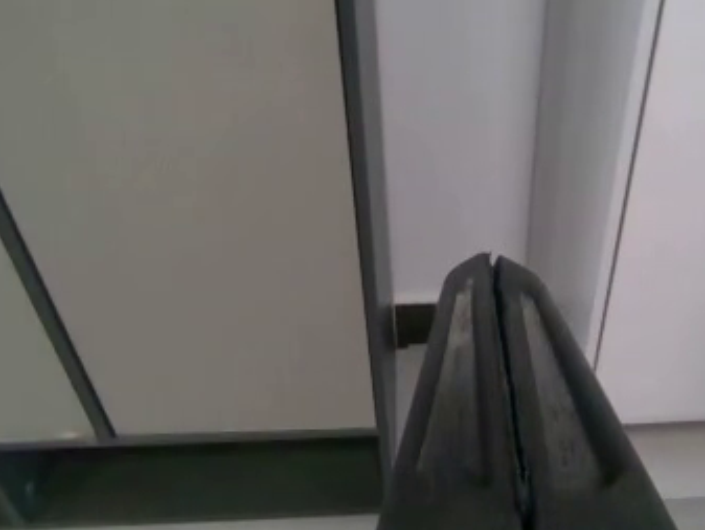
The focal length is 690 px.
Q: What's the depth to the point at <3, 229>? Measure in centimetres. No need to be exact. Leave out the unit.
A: 53
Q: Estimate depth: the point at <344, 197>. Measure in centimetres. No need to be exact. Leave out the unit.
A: 51
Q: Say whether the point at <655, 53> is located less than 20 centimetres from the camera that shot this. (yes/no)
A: No.
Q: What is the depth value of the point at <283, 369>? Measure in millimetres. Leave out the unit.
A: 611
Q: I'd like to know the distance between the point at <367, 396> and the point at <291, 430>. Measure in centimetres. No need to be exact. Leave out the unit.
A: 8
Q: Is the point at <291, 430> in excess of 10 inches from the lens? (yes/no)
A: Yes.
